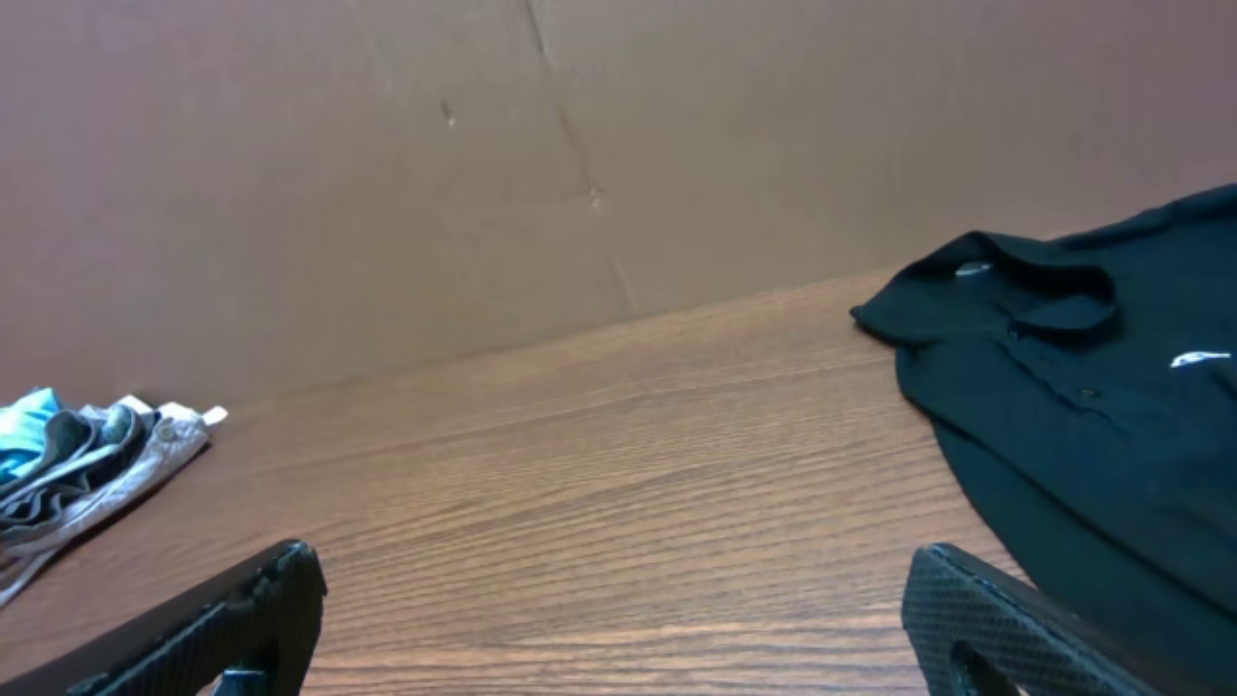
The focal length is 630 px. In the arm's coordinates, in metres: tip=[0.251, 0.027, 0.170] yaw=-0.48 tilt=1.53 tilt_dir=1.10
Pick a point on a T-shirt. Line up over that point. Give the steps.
T-shirt: at (1064, 337)
Going straight down, the gripper lands: below the image
Offset right in the image ≈ 0.237 m
Offset up in the image ≈ 0.274 m
Image right, in the arm's axes = (cos(yaw), sin(yaw)) = (cos(-0.48), sin(-0.48)) = (0.887, -0.462)
Image up, in the arm's axes = (-sin(yaw), cos(yaw)) = (0.462, 0.887)
Move = offset right · image right + offset up · image up = 0.237 · (0.887, -0.462) + 0.274 · (0.462, 0.887) = (0.337, 0.134) m
Goal = tip + move = (0.251, 0.027) + (0.337, 0.134) = (0.588, 0.161) m
Length of the move = √(0.337² + 0.134²) = 0.363 m
Lined up before the move (within 0.02 m)? 0.363 ≥ 0.02, so no
